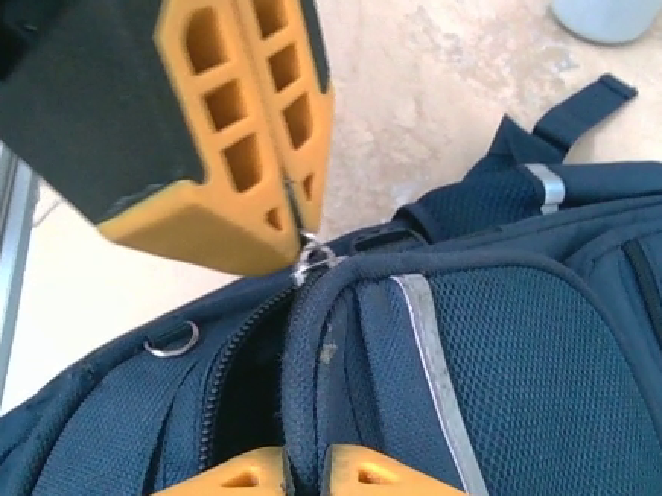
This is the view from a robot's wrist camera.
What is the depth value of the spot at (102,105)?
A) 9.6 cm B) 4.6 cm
A) 9.6 cm
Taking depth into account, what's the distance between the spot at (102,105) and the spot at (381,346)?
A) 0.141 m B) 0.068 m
B) 0.068 m
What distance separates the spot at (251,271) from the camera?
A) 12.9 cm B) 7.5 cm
A) 12.9 cm
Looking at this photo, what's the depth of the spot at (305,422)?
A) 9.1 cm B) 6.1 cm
A) 9.1 cm
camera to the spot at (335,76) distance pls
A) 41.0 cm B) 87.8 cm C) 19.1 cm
A) 41.0 cm
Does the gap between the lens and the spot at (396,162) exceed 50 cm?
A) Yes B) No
B) No
